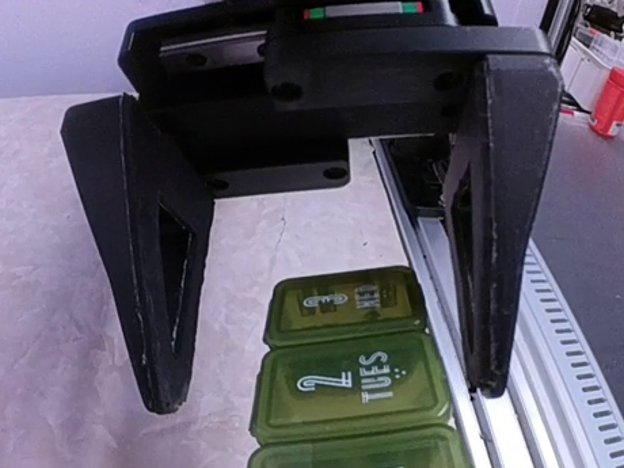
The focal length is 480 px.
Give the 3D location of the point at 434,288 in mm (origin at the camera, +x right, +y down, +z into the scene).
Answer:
(94, 41, 359)

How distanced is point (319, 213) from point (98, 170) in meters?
0.312

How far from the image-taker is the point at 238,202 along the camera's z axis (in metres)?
0.409

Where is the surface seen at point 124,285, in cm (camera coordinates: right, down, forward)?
(-4.3, 1.1, 10.3)

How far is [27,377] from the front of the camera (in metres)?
0.256

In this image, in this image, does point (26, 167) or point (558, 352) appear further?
point (26, 167)

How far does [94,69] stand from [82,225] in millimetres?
348

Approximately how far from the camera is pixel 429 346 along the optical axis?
9.9 cm

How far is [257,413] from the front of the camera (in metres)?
0.092

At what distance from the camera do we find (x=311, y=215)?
0.409 m

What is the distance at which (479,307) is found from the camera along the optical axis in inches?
3.87

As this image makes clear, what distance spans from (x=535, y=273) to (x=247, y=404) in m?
0.266

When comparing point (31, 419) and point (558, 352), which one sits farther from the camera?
point (558, 352)

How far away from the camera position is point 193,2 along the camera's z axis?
566mm

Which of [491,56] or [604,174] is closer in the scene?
[491,56]

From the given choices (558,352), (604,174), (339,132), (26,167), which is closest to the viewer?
(339,132)

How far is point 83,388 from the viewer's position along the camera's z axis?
0.259 metres

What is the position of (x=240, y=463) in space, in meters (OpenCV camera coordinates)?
(-0.040, 0.123, 0.238)

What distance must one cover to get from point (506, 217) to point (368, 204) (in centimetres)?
33.7

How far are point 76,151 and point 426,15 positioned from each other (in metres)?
0.089

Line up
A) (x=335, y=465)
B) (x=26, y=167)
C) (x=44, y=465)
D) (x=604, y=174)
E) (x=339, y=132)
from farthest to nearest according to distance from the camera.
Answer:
(x=604, y=174) > (x=26, y=167) > (x=44, y=465) > (x=339, y=132) > (x=335, y=465)

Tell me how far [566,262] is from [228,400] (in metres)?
0.320

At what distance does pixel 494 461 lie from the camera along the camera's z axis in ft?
0.819
